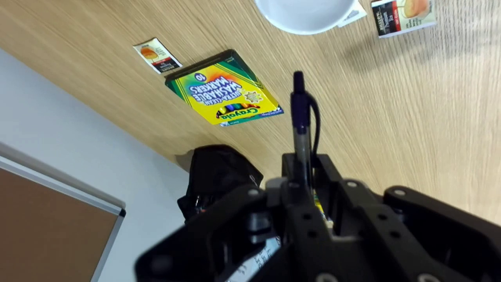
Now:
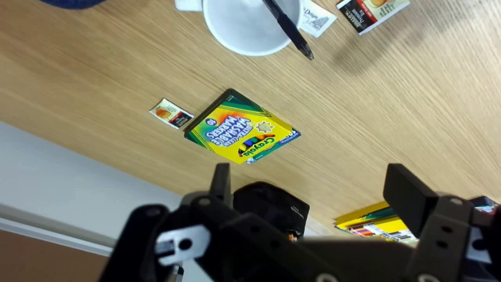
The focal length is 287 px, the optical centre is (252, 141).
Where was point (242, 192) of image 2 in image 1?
[206, 151]
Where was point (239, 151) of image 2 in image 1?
[218, 113]
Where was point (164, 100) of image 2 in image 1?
[155, 40]
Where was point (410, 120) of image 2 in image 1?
[385, 126]
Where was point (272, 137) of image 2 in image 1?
[256, 108]
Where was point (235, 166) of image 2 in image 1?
[206, 125]
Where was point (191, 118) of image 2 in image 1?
[179, 67]
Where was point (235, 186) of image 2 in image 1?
[199, 143]
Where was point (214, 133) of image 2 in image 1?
[199, 89]
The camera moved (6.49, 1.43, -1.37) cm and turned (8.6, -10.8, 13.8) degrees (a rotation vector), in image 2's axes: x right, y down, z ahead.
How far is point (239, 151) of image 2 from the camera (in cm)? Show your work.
Match in image 1: (218, 113)
Lens distortion: small
Corrected for the turn = (218, 113) rotated by (-8.6, 10.8, -13.8) degrees = (271, 158)
Parallax in x = 271 - 239 = 32 px
Pixels from centre = 271 - 252 = 19 px
Depth = (focal length * move right - pixels from centre * move ahead) / parallax = (287 * 6.49 - 19 * (-1.37)) / 32 = (1862.63 - (-26.03)) / 32 = 1888.66 / 32 = 59.0 cm
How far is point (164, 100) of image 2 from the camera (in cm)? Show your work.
Match in image 1: (155, 40)
Lens distortion: small
Corrected for the turn = (155, 40) rotated by (-8.6, 10.8, -13.8) degrees = (200, 107)
Parallax in x = 200 - 164 = 36 px
Pixels from centre = 200 - 252 = -52 px
Depth = (focal length * move right - pixels from centre * move ahead) / parallax = (287 * 6.49 - (-52) * (-1.37)) / 36 = (1862.63 - 71.24) / 36 = 1791.39 / 36 = 49.8 cm
